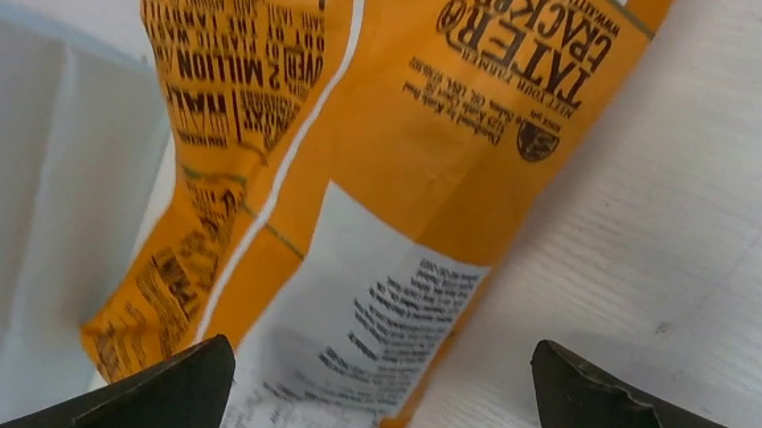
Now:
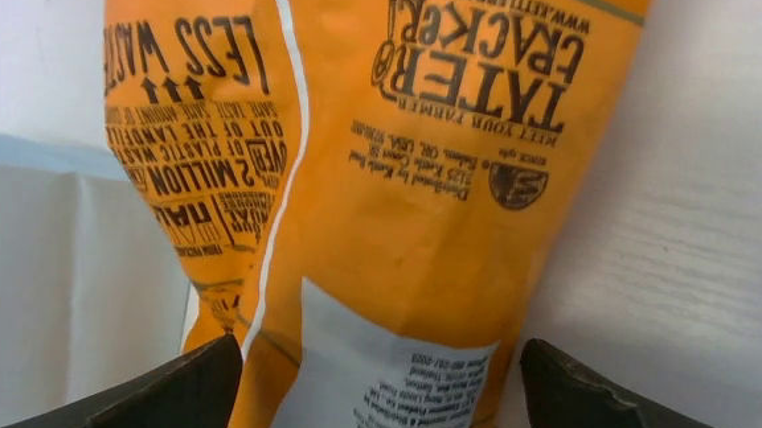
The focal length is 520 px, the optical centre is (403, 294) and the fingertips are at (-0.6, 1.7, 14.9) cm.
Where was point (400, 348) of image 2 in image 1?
[413, 253]
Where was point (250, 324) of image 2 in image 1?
[256, 215]
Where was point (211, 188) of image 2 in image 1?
[235, 83]
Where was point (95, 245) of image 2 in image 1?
[72, 118]
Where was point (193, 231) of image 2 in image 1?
[205, 120]
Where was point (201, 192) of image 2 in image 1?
[224, 84]
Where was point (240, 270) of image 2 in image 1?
[239, 165]
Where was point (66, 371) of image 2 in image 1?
[25, 245]
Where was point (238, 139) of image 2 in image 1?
[278, 43]
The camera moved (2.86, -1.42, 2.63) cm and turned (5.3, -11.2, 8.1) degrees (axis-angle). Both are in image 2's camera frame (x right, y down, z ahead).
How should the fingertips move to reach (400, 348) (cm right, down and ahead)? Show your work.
Same point in image 1: (413, 253)
Lens distortion: small
With the camera's turn undone = (413, 253) rotated by (-5.3, 11.2, -8.1) degrees = (513, 292)
Shift in x = 513 - 400 = 113 px
Pixels from centre = 513 - 403 = 110 px
Depth = (focal length * move right - pixels from centre * move ahead) / shift = (520 * 2.86 - 110 * 2.63) / 113 = (1487.2 - 289.3) / 113 = 1197.9 / 113 = 10.6 cm
Right of the camera = (x - centre x) * depth / focal length = (400 - 403) * 10.6 / 520 = -0.1 cm
Down from the camera = (y - centre y) * depth / focal length = (348 - 294) * 10.6 / 520 = 1.1 cm
From the fingertips = (right, down, depth) - fingertips = (-0.1, 1.1, 10.6) - (-0.6, 1.7, 14.9) = (0.5, -0.6, -4.3) cm
Between the fingers? no
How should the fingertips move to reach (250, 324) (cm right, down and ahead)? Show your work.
Same point in image 1: (256, 215)
Lens distortion: small
With the camera's turn undone = (256, 215) rotated by (-5.3, 11.2, -8.1) degrees = (356, 279)
Shift in x = 356 - 250 = 106 px
Pixels from centre = 356 - 403 = -47 px
Depth = (focal length * move right - pixels from centre * move ahead) / shift = (520 * 2.86 - (-47) * 2.63) / 106 = (1487.2 - (-123.61)) / 106 = 1610.81 / 106 = 15.2 cm
Right of the camera = (x - centre x) * depth / focal length = (250 - 403) * 15.2 / 520 = -4.5 cm
Down from the camera = (y - centre y) * depth / focal length = (324 - 294) * 15.2 / 520 = 0.9 cm
From the fingertips = (right, down, depth) - fingertips = (-4.5, 0.9, 15.2) - (-0.6, 1.7, 14.9) = (-3.9, -0.8, 0.3) cm
Between the fingers? maybe
